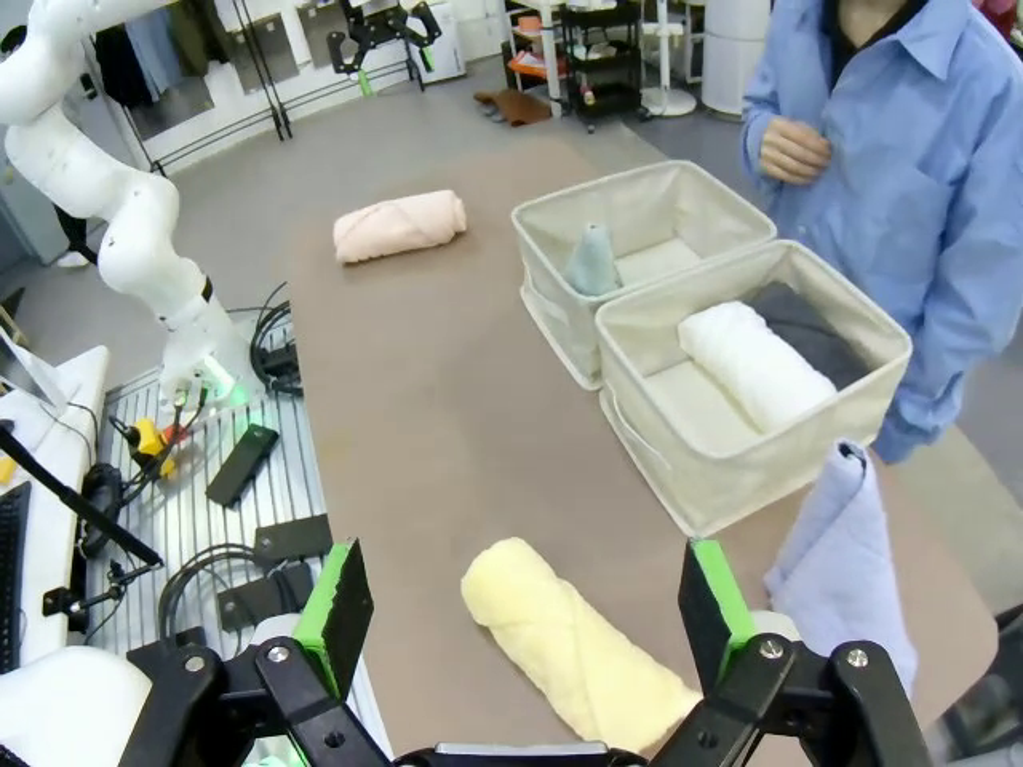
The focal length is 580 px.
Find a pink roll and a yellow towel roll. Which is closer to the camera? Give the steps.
Pink roll: at (417, 222), depth ≈ 88.4 cm
Yellow towel roll: at (613, 694), depth ≈ 40.2 cm
Depths: 40.2 < 88.4
Closer: yellow towel roll
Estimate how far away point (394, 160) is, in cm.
296.3
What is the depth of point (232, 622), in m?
0.693
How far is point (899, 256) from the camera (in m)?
0.561
